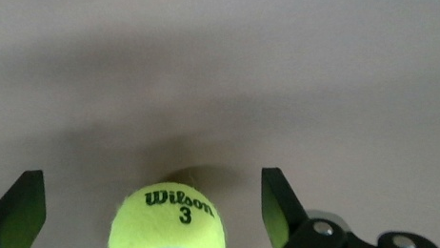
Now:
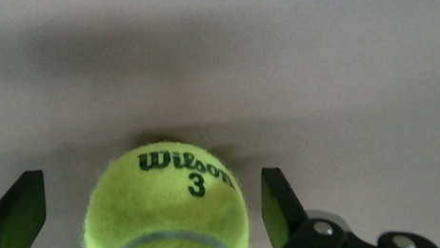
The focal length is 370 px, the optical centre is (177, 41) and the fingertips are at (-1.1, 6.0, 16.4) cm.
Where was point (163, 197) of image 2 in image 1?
[161, 225]
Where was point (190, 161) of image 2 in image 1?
[181, 198]
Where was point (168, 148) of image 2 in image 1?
[166, 188]
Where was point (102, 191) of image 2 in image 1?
[120, 220]
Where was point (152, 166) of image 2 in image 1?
[155, 202]
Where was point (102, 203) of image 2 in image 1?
[120, 229]
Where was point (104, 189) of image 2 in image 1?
[121, 219]
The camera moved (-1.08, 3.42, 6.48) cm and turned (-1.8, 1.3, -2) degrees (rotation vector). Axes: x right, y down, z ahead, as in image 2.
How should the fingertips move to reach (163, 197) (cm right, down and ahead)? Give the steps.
Same point in image 1: (161, 225)
Lens distortion: small
With the camera's turn undone = (161, 225) rotated by (1.8, -1.3, 2) degrees = (147, 210)
Parallax in x = 147 - 163 = -16 px
Pixels from centre = 147 - 177 = -30 px
Depth = (focal length · move right - pixels from centre · move ahead) / parallax = (370 · (-1.08) - (-30) · 6.48) / (-16) = (-399.6 - (-194.4)) / (-16) = -205.2 / (-16) = 12.8 cm
Right of the camera = (x - centre x) · depth / focal length = (163 - 177) · 12.8 / 370 = -0.5 cm
Down from the camera = (y - centre y) · depth / focal length = (197 - 41) · 12.8 / 370 = 5.4 cm
Offset = (right, down, depth) - fingertips = (-0.5, 5.4, 12.8) - (-1.1, 6.0, 16.4) = (0.6, -0.6, -3.6) cm
Between the fingers? maybe
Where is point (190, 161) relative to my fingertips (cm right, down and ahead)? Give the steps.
Same point in image 1: (181, 198)
Lens distortion: small
With the camera's turn undone = (181, 198) rotated by (1.8, -1.3, 2) degrees = (167, 184)
Parallax in x = 167 - 190 = -23 px
Pixels from centre = 167 - 177 = -10 px
Depth = (focal length · move right - pixels from centre · move ahead) / parallax = (370 · (-1.08) - (-10) · 6.48) / (-23) = (-399.6 - (-64.8)) / (-23) = -334.8 / (-23) = 14.6 cm
Right of the camera = (x - centre x) · depth / focal length = (190 - 177) · 14.6 / 370 = 0.5 cm
Down from the camera = (y - centre y) · depth / focal length = (161 - 41) · 14.6 / 370 = 4.7 cm
Offset = (right, down, depth) - fingertips = (0.5, 4.7, 14.6) - (-1.1, 6.0, 16.4) = (1.6, -1.3, -1.8) cm
Between the fingers? maybe
